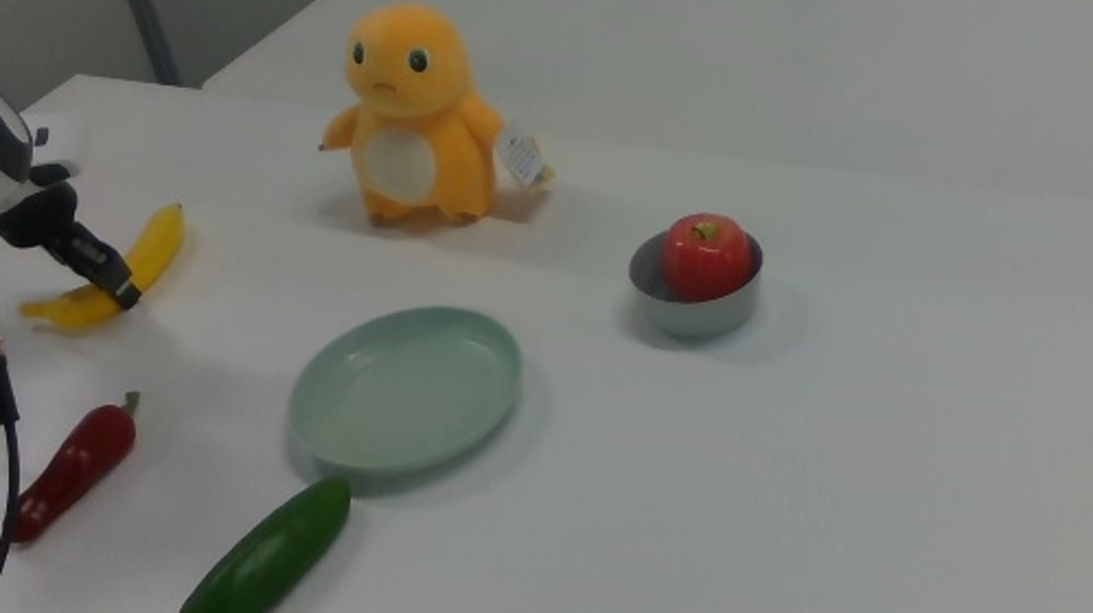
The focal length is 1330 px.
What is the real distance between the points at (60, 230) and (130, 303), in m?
0.123
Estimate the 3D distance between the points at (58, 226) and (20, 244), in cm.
3.6
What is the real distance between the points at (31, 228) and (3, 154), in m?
0.168
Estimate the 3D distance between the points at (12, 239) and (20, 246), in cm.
1.0
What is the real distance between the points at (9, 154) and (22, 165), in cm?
1.9
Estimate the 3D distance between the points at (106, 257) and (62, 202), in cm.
6.2
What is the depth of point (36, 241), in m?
1.191
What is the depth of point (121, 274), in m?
1.254
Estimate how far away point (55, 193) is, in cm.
118.7
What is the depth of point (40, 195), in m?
1.171
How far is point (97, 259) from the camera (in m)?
1.207
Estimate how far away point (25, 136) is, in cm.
106.9
